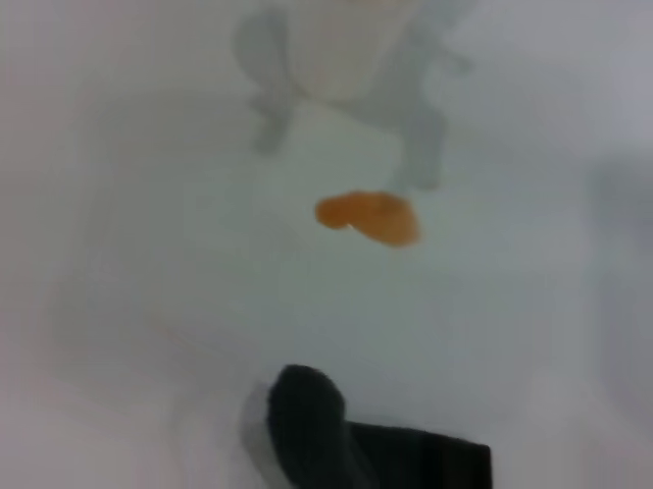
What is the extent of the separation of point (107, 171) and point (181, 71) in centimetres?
7.7

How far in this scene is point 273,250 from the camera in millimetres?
299

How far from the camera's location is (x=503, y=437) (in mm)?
273

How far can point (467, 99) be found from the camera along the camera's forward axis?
1.234ft

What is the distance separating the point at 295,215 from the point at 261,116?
6.5 cm

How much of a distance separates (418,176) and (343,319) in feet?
0.324

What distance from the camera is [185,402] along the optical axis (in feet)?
0.835

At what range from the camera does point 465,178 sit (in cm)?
34.4

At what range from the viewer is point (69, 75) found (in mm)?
328

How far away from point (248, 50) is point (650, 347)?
26.8 cm

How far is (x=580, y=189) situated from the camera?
14.01 inches

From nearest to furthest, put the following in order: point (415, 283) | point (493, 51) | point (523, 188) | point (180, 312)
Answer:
point (180, 312)
point (415, 283)
point (523, 188)
point (493, 51)

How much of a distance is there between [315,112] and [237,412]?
0.173 m

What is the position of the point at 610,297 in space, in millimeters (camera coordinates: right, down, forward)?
(149, 26, 322)

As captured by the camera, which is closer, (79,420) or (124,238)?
(79,420)

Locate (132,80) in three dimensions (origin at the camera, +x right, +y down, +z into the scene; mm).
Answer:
(-100, -89, 334)

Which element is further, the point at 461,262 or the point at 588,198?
the point at 588,198

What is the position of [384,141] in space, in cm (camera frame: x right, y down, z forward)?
(3.6, -5.9, 34.7)

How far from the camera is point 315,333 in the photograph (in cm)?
28.1

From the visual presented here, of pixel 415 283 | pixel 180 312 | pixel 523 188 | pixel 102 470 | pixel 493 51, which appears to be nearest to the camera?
pixel 102 470

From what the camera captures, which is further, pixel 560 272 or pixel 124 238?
pixel 560 272

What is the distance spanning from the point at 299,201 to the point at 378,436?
0.124 metres

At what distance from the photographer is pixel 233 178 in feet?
1.033
